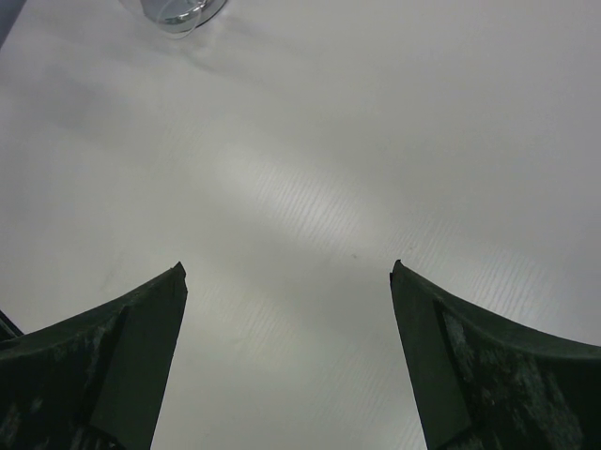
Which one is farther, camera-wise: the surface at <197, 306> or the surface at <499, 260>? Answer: It's the surface at <197, 306>.
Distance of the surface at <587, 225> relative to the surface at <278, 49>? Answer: Roughly 38 centimeters.
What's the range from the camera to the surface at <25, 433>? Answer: I'd estimate 6 centimeters.
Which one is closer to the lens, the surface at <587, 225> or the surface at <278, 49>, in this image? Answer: The surface at <587, 225>, by the look of it.
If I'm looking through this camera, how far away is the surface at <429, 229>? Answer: It's roughly 36 centimeters from the lens.
